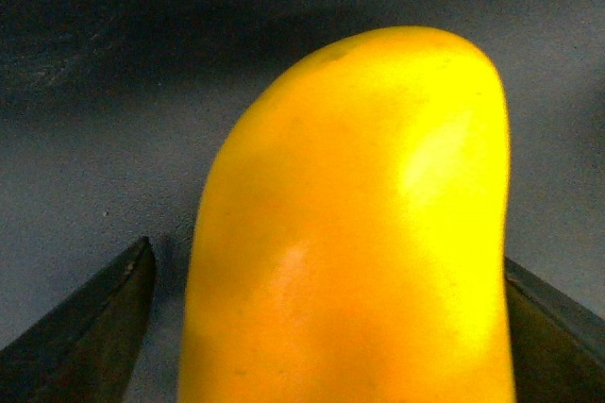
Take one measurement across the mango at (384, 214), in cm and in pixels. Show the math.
True size ≈ 5.6 cm
Edge pixels: (198, 214), (505, 214)
Size in the image = 505 - 198 = 307 px
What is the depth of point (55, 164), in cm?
10.8
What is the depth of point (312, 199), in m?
0.068
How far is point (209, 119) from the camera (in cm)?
11.0
